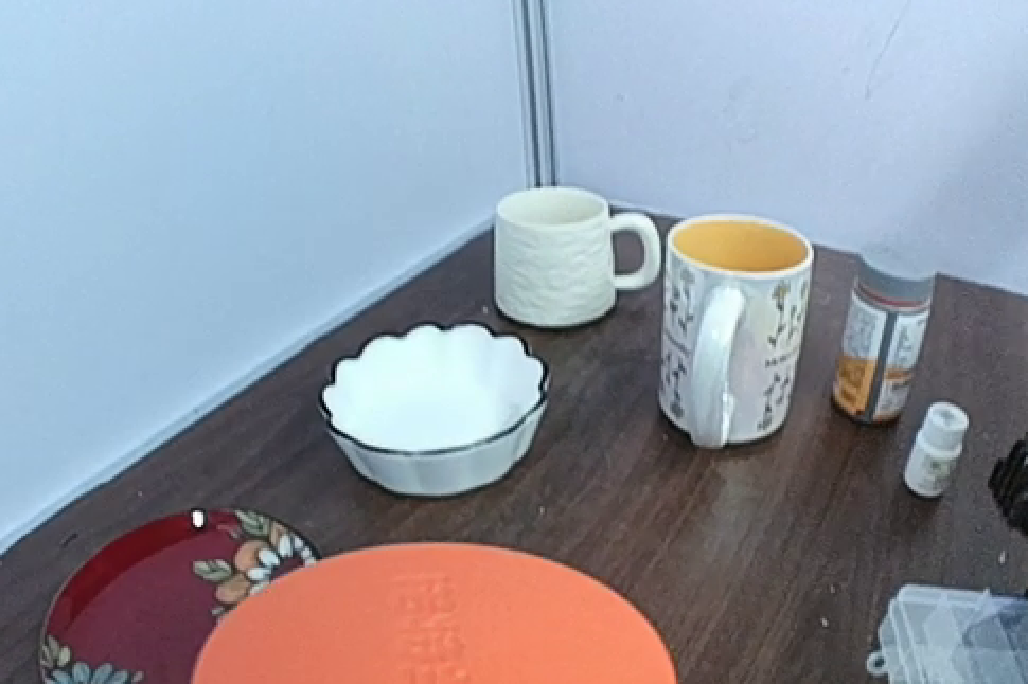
> Which side should I shove the small white bottle seen at (937, 450) from, right or left, so it slides out of the frame across the closer side edge?
Left.
> Scanning the photo bottom row first and moving up, which gets encountered earlier, the cream mug seen at (730, 295) or the small white bottle seen at (937, 450)?
The small white bottle.
> Which side of centre, right or left, is the only one the dark red floral plate seen at (132, 619) is present in?
Left.
> Looking at a transparency of this image from the side where it reads correctly, is the cream mug seen at (730, 295) to the right or left?
Right.
